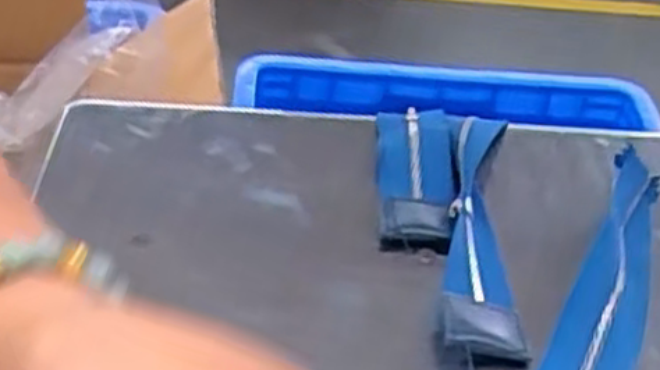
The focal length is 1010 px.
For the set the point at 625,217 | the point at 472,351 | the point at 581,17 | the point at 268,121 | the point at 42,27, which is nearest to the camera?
the point at 472,351

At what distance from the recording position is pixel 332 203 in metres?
0.45

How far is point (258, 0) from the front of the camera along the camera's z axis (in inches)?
95.71

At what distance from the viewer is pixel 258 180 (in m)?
0.47

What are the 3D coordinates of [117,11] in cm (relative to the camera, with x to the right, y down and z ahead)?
(-18.9, -15.5, 89.5)

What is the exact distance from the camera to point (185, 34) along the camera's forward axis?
2.581 feet

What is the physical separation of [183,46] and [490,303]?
44.3cm

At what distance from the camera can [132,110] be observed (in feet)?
1.65

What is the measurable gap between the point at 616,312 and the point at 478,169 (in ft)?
0.38

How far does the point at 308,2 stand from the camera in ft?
8.08

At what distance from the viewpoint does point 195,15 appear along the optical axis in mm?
802

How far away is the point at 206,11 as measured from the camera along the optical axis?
79.0 cm

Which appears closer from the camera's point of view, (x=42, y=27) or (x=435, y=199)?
(x=435, y=199)

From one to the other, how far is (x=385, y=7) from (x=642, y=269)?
7.186 feet

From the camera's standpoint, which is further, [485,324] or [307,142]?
[307,142]

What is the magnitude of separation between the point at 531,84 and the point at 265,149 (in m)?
0.49

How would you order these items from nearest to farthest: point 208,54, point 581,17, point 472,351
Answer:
point 472,351 → point 208,54 → point 581,17

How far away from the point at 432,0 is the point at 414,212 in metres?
2.16

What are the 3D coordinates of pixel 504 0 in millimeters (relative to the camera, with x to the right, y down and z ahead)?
(438, -464, 2549)

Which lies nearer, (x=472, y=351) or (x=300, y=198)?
(x=472, y=351)

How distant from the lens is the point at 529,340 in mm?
393

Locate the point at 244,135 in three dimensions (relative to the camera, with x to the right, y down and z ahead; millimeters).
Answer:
(-42, -24, 496)

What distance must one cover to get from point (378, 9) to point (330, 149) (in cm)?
213.2
